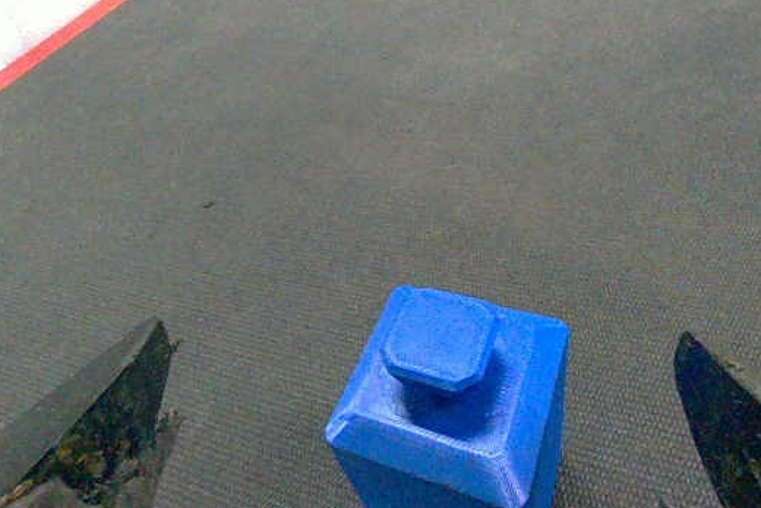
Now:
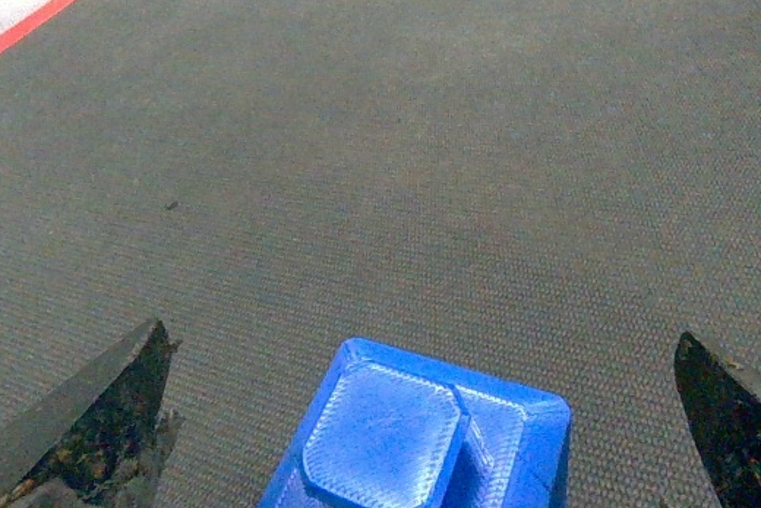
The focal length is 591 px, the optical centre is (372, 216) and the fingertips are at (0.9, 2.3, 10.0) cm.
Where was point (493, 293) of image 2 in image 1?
[497, 273]
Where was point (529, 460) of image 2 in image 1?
[539, 359]
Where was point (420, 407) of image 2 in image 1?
[464, 315]
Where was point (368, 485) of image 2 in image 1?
[433, 362]
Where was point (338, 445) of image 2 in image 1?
[410, 340]
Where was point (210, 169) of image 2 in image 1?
[241, 172]
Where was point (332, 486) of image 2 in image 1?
[410, 363]
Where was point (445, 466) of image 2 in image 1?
[485, 350]
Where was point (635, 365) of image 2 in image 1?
[616, 326]
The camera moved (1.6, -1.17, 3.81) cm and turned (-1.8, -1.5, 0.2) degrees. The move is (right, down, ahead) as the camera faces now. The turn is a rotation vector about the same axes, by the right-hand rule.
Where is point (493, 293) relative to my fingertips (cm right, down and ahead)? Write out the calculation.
In image 1: (497, 273)
Lens distortion: small
With the camera's turn undone = (497, 273) rotated by (1.8, 1.5, -0.2) degrees = (513, 254)
Shift in y = 254 - 293 = -39 px
Pixels from centre = 254 - 216 = 38 px
Depth = (focal length · move down - pixels from centre · move ahead) / shift = (591 · (-1.17) - 38 · 3.81) / (-39) = (-691.47 - 144.78) / (-39) = -836.25 / (-39) = 21.4 cm
Right of the camera = (x - centre x) · depth / focal length = (493 - 372) · 21.4 / 591 = 4.4 cm
Down from the camera = (y - centre y) · depth / focal length = (293 - 216) · 21.4 / 591 = 2.8 cm
From the fingertips = (right, down, depth) - fingertips = (4.4, 2.8, 21.4) - (0.9, 2.3, 10.0) = (3.5, 0.5, 11.4) cm
Between the fingers? no
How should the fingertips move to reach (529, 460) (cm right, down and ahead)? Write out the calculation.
In image 1: (539, 359)
Lens distortion: small
With the camera's turn undone = (539, 359) rotated by (1.8, 1.5, -0.2) degrees = (555, 340)
Shift in y = 340 - 460 = -120 px
Pixels from centre = 340 - 216 = 124 px
Depth = (focal length · move down - pixels from centre · move ahead) / shift = (591 · (-1.17) - 124 · 3.81) / (-120) = (-691.47 - 472.44) / (-120) = -1163.91 / (-120) = 9.7 cm
Right of the camera = (x - centre x) · depth / focal length = (529 - 372) · 9.7 / 591 = 2.6 cm
Down from the camera = (y - centre y) · depth / focal length = (460 - 216) · 9.7 / 591 = 4.0 cm
From the fingertips = (right, down, depth) - fingertips = (2.6, 4.0, 9.7) - (0.9, 2.3, 10.0) = (1.7, 1.7, -0.3) cm
Between the fingers? maybe
